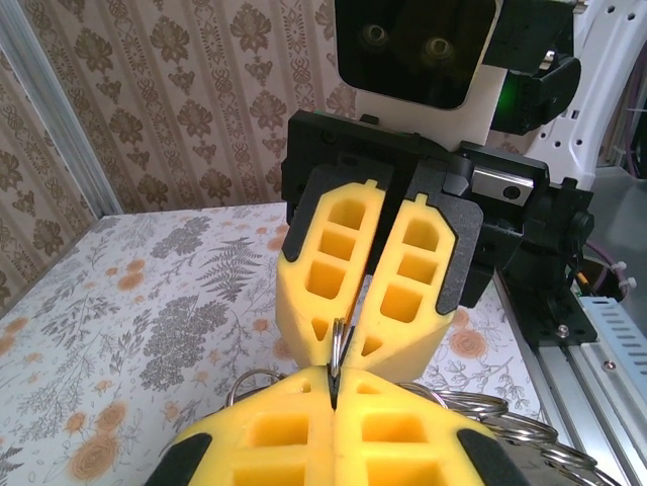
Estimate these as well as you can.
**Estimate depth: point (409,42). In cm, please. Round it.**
11 centimetres.

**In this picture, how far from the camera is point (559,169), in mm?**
389 millimetres.

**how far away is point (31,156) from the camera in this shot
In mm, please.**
692 millimetres.

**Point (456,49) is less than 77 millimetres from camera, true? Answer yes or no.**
No.

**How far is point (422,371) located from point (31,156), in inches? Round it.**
32 inches.

